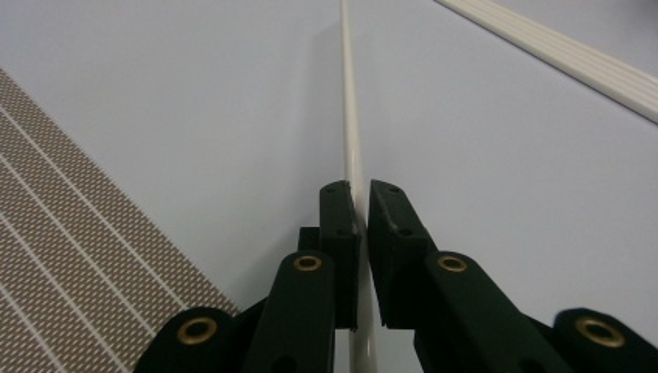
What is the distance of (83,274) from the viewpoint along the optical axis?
12.7 centimetres

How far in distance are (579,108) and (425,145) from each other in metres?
0.102

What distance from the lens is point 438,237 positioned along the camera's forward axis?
0.487 feet

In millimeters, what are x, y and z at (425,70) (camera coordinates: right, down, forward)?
(59, -70, 204)

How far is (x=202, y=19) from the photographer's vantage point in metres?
0.214

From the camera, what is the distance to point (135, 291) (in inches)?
4.94

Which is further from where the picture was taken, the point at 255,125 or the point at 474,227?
the point at 255,125

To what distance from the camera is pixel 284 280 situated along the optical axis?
0.065 m

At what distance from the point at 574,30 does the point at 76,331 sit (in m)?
0.330

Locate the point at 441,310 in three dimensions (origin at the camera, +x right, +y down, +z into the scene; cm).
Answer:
(2.1, 2.3, 6.2)

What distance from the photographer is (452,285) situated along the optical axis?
2.51 inches

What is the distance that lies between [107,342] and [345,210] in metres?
0.099

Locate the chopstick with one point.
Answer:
(351, 139)

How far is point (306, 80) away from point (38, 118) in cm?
13.5

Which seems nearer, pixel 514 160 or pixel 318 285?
pixel 318 285

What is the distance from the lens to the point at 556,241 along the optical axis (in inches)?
5.96

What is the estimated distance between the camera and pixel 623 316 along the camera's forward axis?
13.6 cm

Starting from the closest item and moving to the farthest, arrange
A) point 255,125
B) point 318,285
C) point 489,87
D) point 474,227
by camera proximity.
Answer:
point 318,285 < point 474,227 < point 255,125 < point 489,87
